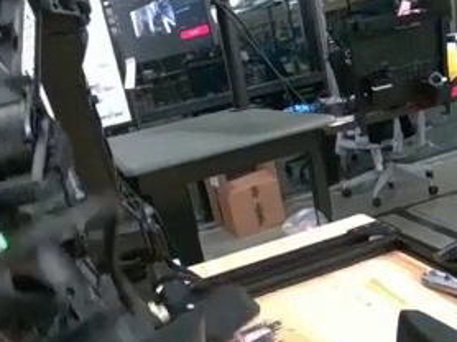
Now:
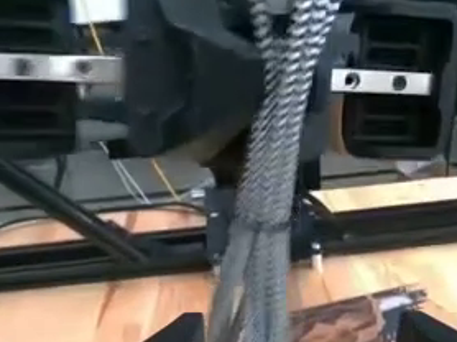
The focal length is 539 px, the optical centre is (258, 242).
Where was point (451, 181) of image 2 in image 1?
[304, 235]
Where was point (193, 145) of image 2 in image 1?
moved
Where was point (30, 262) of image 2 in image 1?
out of view
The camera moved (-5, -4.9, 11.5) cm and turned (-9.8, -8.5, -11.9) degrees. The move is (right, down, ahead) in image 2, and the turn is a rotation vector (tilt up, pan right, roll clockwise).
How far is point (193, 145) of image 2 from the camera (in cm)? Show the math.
In image 1: it moved, so can't triangulate
Depth: about 16.3 cm
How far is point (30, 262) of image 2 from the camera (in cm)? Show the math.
In image 1: out of view, so can't triangulate
Depth: about 60.7 cm
